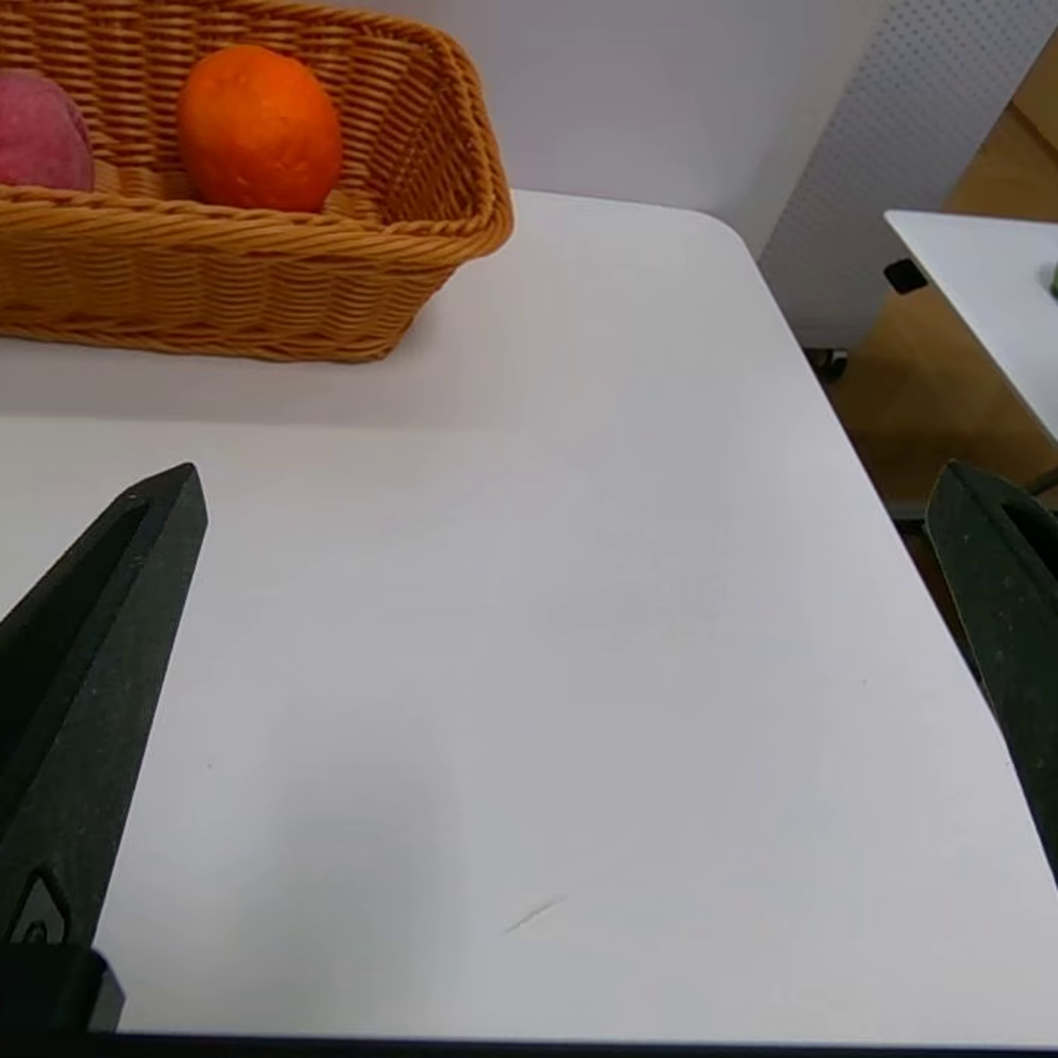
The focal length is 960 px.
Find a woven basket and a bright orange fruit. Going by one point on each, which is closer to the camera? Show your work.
Woven basket: at (124, 266), depth ≈ 35.5 cm
Bright orange fruit: at (260, 130), depth ≈ 40.5 cm
Depths: 35.5 < 40.5
Closer to the camera: woven basket
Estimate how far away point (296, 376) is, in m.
0.420
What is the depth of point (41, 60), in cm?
44.7
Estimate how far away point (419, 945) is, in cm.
27.2
